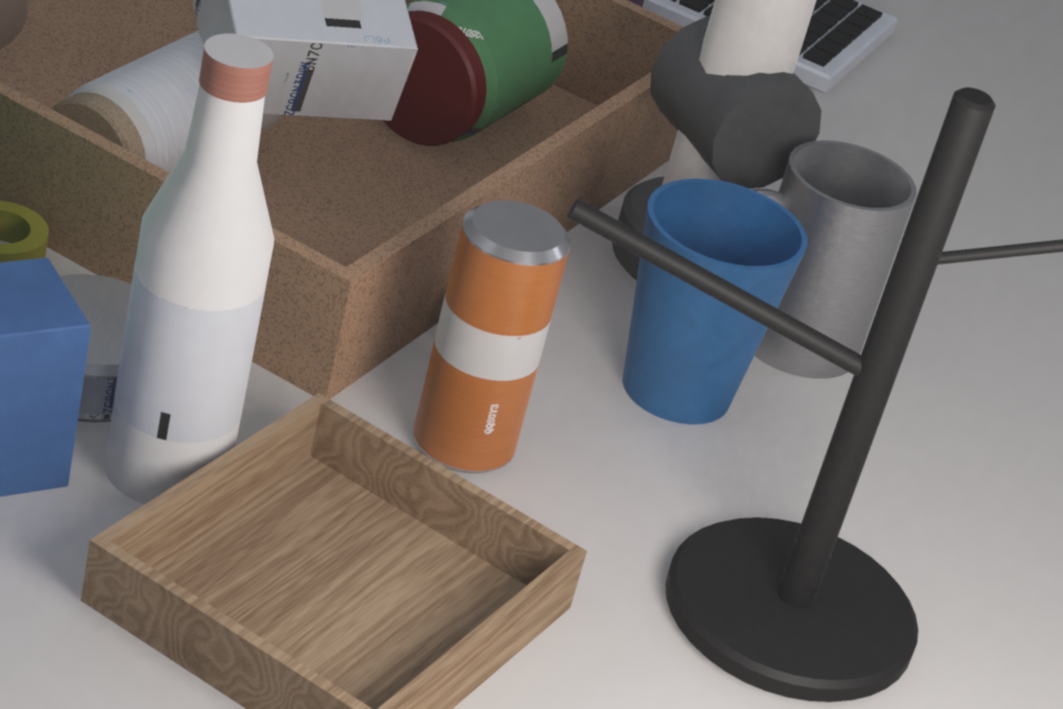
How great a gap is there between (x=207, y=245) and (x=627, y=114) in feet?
1.386

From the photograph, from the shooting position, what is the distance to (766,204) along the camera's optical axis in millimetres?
1334

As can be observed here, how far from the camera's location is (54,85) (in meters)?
1.479

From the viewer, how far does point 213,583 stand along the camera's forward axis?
3.768ft

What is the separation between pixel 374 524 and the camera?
47.58 inches

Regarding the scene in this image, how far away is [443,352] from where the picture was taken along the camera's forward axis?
48.47 inches

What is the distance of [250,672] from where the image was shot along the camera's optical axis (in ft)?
3.541

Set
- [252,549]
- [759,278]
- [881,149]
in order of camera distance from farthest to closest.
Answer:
[881,149] → [759,278] → [252,549]

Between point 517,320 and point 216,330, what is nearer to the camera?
point 216,330

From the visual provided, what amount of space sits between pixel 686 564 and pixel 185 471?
24.4cm

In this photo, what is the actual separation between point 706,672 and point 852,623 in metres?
0.081

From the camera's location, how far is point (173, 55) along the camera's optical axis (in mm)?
1401

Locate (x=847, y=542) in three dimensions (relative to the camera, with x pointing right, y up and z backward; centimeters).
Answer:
(15.8, -9.4, -126.1)

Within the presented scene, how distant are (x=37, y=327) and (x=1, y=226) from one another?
0.228m

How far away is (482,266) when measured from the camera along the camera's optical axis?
1.194m

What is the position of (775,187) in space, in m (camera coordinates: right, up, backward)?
(0.152, 0.104, -1.574)

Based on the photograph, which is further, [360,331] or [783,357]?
[783,357]

